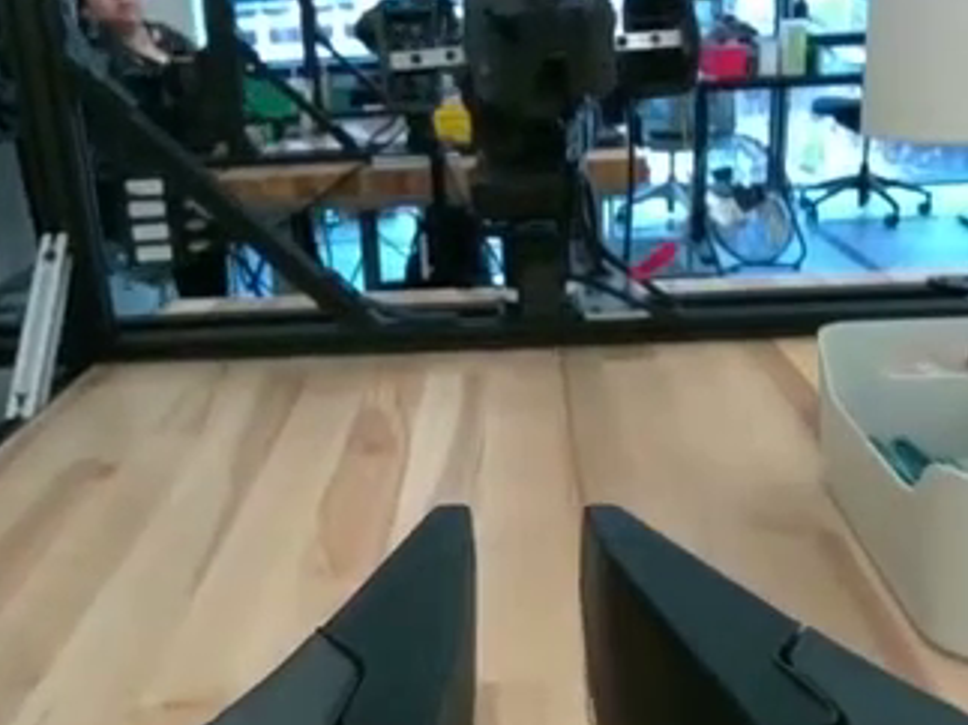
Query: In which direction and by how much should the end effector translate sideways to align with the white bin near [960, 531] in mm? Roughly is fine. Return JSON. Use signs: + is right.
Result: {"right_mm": 177}
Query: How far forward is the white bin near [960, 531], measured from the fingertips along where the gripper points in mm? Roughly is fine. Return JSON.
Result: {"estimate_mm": 223}
